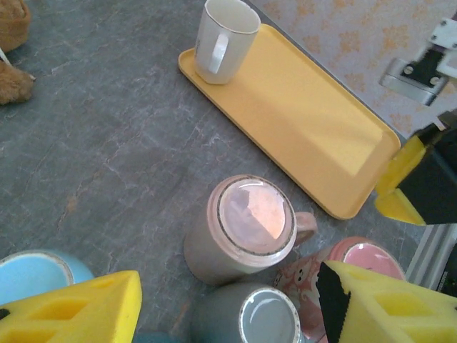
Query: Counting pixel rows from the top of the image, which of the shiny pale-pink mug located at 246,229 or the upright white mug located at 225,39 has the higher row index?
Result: The shiny pale-pink mug
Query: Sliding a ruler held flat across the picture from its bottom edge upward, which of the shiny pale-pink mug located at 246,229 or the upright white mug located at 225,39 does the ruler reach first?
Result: The shiny pale-pink mug
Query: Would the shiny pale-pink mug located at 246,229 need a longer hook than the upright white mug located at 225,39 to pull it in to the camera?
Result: No
